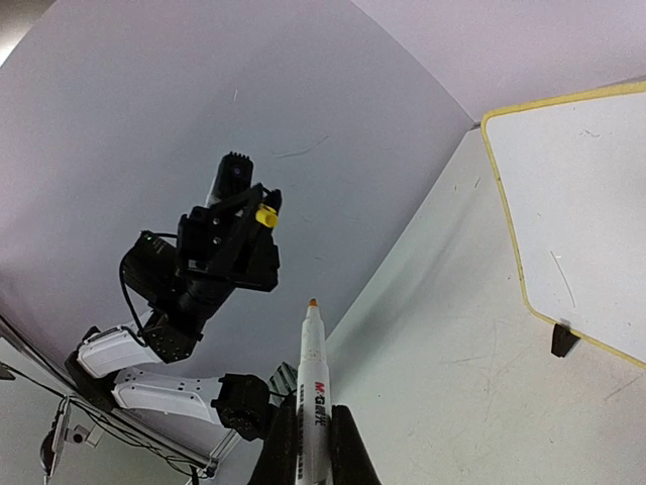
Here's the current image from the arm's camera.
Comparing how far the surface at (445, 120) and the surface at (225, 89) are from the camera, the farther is the surface at (445, 120).
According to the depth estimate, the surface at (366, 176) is 742 mm from the camera.
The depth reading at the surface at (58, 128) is 551 mm.
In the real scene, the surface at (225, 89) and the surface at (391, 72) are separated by 387 mm, point to point.
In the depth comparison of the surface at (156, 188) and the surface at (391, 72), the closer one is the surface at (156, 188).
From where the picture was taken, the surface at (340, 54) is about 707 mm away.
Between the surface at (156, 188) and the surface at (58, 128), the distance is 264 mm.
